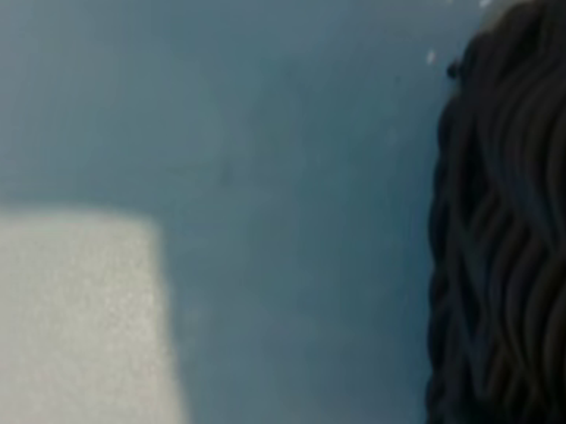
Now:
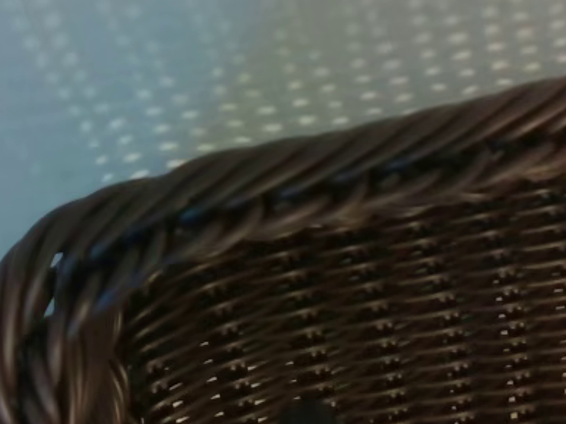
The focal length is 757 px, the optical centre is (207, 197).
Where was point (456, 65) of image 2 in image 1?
out of view
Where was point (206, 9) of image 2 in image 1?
out of view
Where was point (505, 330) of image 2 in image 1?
out of view
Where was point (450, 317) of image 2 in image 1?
out of view
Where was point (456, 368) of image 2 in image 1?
out of view
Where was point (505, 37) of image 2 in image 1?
out of view
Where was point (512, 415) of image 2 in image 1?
out of view
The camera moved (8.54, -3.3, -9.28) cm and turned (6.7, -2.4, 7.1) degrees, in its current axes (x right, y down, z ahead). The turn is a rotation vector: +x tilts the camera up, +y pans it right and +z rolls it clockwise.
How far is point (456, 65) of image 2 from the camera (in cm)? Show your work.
Same point in image 1: out of view, so can't triangulate
Depth ~ 26.5 cm
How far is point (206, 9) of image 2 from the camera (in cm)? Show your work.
Same point in image 1: out of view, so can't triangulate
Depth ~ 23.9 cm
